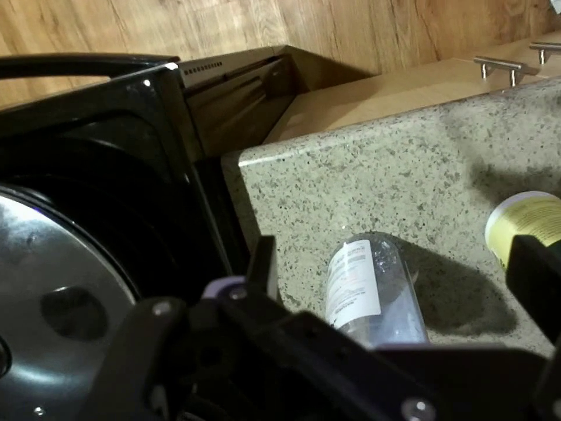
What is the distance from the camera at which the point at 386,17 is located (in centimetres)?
112.0

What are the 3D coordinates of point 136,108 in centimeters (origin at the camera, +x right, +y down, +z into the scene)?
(-11.7, -8.4, 36.2)

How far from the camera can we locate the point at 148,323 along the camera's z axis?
0.105 m

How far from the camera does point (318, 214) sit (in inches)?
17.25

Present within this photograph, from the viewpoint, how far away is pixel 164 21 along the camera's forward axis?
120.5 cm

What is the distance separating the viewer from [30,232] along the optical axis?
0.328m

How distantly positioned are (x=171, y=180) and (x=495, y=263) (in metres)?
0.335

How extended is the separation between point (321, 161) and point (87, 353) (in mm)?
303

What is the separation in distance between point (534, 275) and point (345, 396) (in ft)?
0.315

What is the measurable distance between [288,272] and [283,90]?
1.968ft

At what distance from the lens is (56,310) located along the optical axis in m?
0.438

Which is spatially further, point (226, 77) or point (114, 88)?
point (226, 77)

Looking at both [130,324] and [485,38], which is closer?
[130,324]

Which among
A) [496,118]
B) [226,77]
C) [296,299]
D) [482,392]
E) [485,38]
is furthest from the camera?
[485,38]

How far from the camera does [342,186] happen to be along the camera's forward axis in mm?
424

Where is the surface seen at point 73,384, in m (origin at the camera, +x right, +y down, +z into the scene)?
(-0.206, 0.174, 0.447)

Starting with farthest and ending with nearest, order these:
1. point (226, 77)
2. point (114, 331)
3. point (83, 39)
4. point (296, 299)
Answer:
point (83, 39), point (226, 77), point (296, 299), point (114, 331)

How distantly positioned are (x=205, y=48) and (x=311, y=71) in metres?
0.299

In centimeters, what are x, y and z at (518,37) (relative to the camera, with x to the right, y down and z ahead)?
(63.2, -46.2, 109.5)

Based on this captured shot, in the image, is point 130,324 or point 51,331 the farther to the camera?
point 51,331

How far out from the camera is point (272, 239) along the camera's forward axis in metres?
0.152

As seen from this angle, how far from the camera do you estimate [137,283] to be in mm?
348

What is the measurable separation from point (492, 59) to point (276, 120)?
0.368 m
